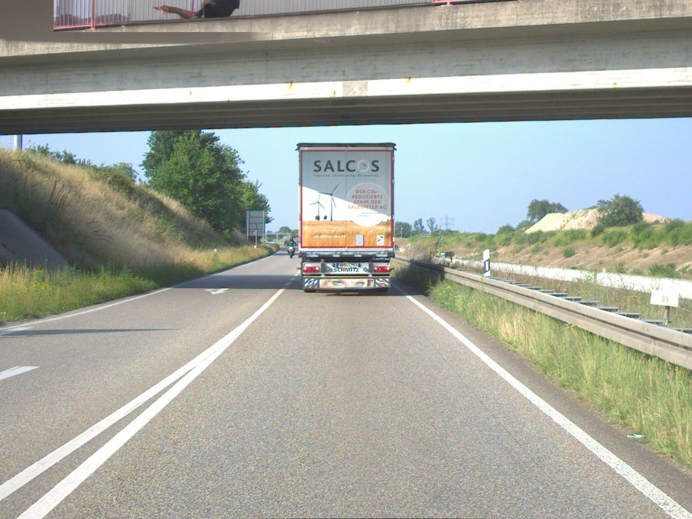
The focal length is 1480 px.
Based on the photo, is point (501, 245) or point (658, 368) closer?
point (658, 368)

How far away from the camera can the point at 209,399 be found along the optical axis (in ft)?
46.6

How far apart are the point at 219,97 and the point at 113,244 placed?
73.8 feet

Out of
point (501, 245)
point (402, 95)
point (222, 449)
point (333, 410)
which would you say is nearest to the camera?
point (222, 449)

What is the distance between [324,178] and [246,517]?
1201 inches

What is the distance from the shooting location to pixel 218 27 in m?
35.7

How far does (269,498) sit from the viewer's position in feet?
28.9

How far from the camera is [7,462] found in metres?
10.1

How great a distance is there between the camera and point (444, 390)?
50.4ft

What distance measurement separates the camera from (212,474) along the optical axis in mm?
9691

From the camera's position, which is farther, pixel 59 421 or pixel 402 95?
pixel 402 95

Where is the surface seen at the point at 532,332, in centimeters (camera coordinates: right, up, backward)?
(250, -97, -1987)

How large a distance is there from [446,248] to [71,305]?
2095 centimetres

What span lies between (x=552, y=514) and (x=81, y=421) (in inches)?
204

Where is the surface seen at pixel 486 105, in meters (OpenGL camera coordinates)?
(3.71, 4.02, -38.96)

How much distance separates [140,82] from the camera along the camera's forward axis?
38612 mm

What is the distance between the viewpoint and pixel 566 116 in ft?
140

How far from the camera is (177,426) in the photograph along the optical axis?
39.7ft

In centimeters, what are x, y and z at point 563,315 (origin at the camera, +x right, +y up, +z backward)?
(293, -75, -1997)

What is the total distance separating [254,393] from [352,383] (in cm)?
146

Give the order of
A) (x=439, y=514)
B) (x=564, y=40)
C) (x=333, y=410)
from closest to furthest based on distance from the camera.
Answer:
(x=439, y=514) → (x=333, y=410) → (x=564, y=40)

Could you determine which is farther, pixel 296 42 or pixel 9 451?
pixel 296 42

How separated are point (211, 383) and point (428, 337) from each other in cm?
796
